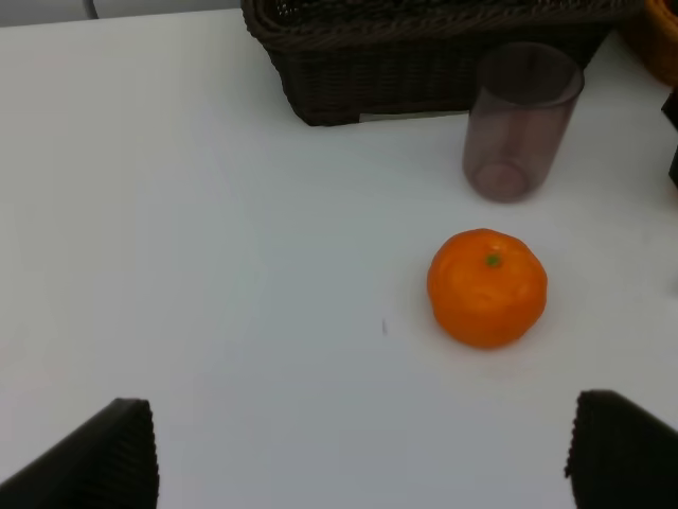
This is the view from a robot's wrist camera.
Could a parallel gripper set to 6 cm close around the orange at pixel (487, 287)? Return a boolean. False
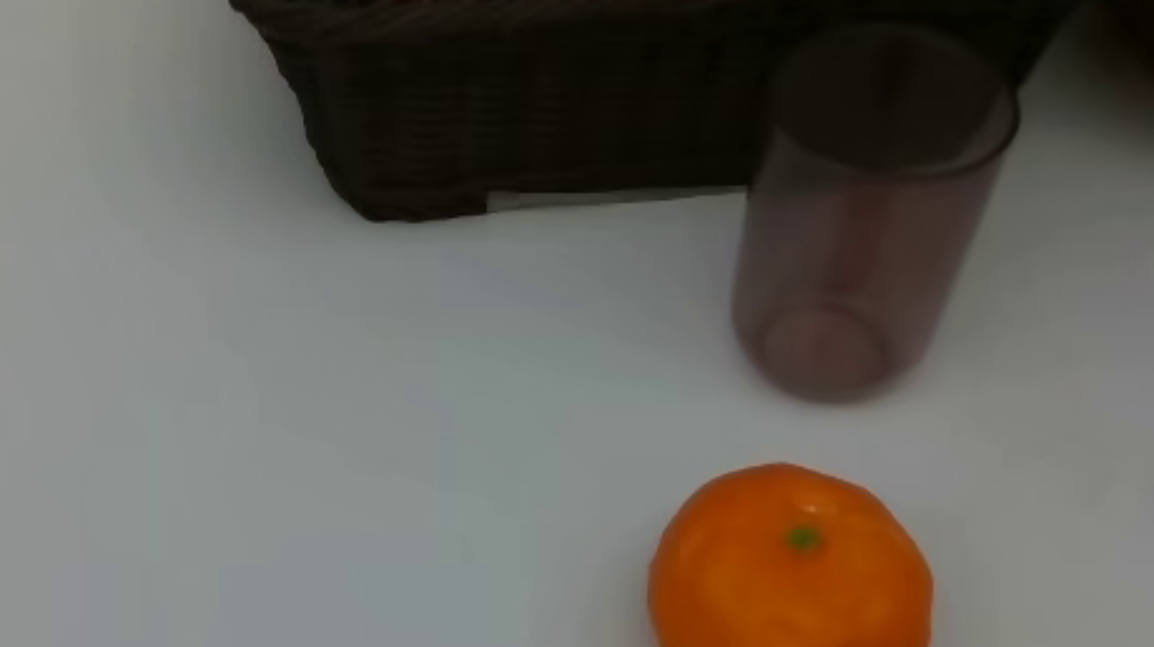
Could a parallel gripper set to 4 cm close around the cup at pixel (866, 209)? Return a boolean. False
